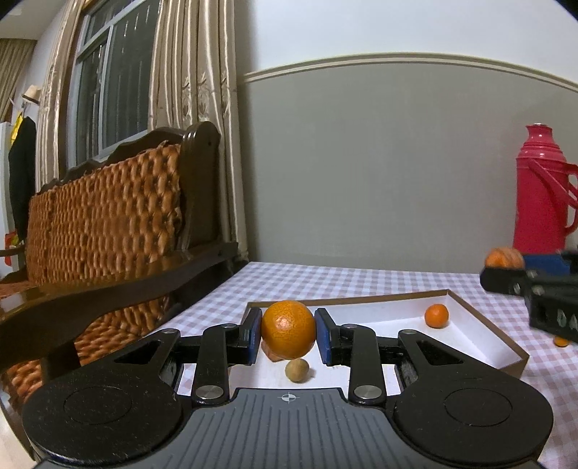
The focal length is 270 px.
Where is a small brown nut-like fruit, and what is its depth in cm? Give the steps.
Position in the image: (296, 369)
Edge pixels: (284, 370), (309, 370)
Apparent span = 309 - 284 = 25 px
Real span ~ 2.7 cm
Distance from the camera = focal length * real span / apparent span = 270 * 2.7 / 25 = 29.2 cm
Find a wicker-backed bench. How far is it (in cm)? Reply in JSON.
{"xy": [108, 209], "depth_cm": 72.3}
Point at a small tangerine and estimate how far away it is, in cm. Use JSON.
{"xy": [436, 315], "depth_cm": 35.1}
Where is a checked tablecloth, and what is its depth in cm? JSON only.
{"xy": [397, 285], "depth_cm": 53.7}
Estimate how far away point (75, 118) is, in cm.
126.6
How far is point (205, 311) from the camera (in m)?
0.463
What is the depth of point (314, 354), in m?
0.332
